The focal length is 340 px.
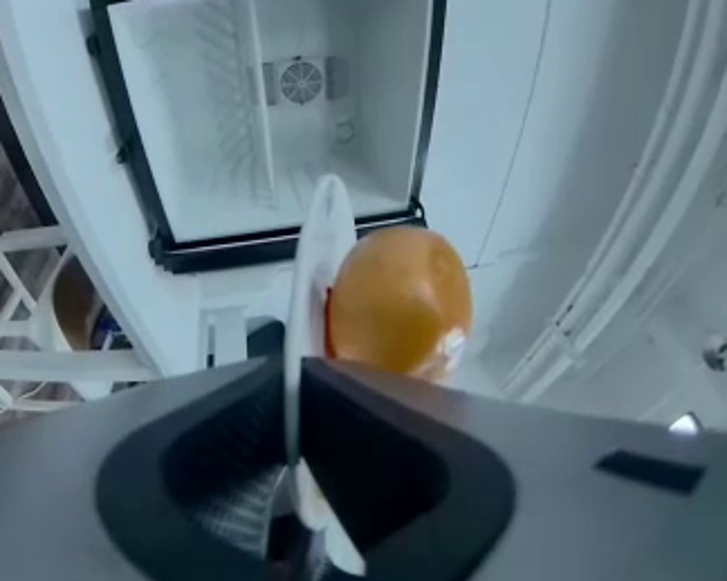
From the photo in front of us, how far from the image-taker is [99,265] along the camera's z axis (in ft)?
1.172

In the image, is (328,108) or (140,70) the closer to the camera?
(140,70)

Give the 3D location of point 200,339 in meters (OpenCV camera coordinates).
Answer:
(-0.529, 0.185, 1.067)

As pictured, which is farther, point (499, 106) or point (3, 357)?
point (499, 106)

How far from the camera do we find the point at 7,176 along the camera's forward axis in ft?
2.489

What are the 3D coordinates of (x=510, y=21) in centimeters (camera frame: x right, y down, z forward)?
(61.2, -96.4, 99.5)

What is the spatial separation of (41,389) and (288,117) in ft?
4.488

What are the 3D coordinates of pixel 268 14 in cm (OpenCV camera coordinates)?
(-15.4, -47.5, 44.1)

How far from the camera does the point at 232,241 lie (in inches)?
21.24

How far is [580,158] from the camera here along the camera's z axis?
1.668m

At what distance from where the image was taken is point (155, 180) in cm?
42.0

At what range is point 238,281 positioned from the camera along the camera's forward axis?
0.589 m

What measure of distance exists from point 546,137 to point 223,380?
1.846 metres

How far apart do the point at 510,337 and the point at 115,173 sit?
321.4 centimetres

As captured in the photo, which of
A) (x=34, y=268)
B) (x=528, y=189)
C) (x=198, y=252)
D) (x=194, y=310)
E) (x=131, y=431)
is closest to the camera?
(x=131, y=431)

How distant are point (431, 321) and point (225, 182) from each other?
0.600m

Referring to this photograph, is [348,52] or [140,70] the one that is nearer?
[140,70]

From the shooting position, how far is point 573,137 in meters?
1.543

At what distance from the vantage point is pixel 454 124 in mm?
1273

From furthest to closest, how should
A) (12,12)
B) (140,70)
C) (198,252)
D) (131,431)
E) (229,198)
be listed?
(229,198) → (198,252) → (140,70) → (12,12) → (131,431)

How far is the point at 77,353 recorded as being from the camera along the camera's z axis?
1.939 feet

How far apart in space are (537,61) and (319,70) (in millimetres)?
1150

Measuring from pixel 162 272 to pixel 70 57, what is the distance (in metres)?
0.403
